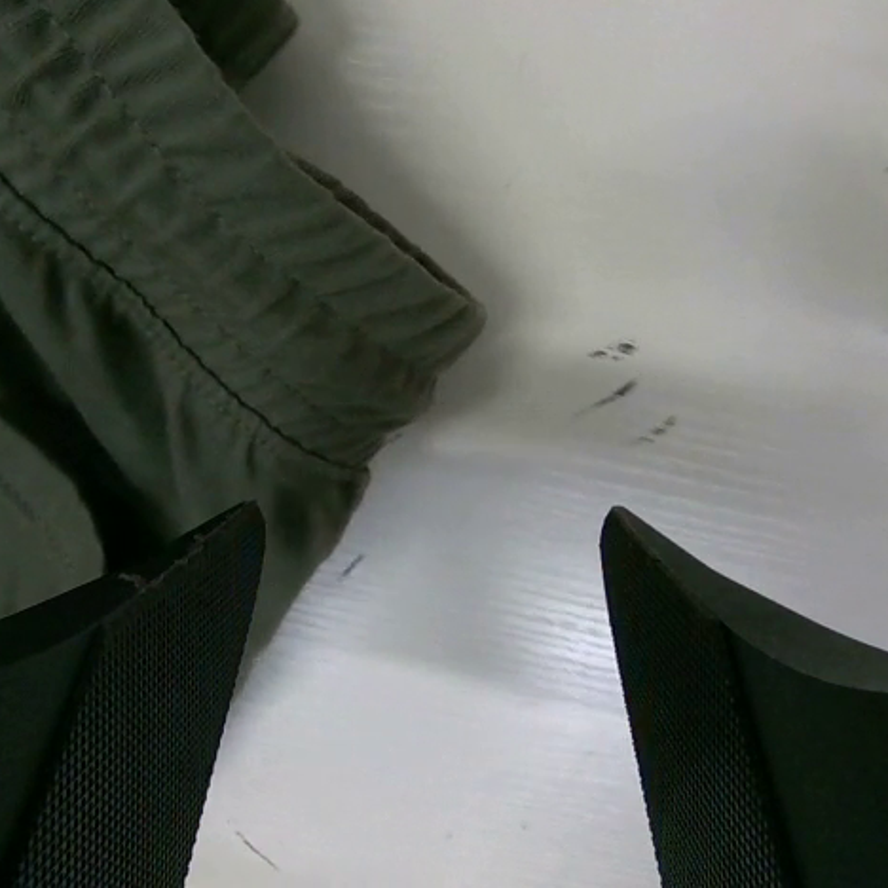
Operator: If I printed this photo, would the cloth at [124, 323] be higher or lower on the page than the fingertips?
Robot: Higher
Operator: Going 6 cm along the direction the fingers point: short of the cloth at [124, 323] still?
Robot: No
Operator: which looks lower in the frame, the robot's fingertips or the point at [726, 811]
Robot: The point at [726, 811]
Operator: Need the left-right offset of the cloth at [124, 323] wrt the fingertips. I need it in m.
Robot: Left: 0.060 m
